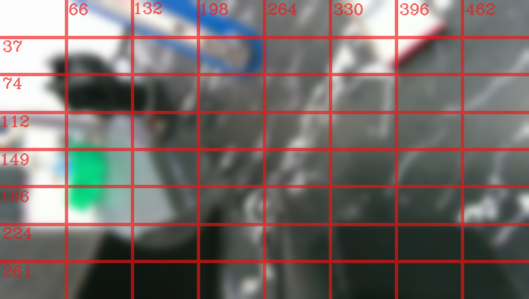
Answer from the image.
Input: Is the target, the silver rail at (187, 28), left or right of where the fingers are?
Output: Left, as far as I can tell.
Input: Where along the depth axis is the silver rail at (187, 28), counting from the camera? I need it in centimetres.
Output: About 17.8 cm from the camera.
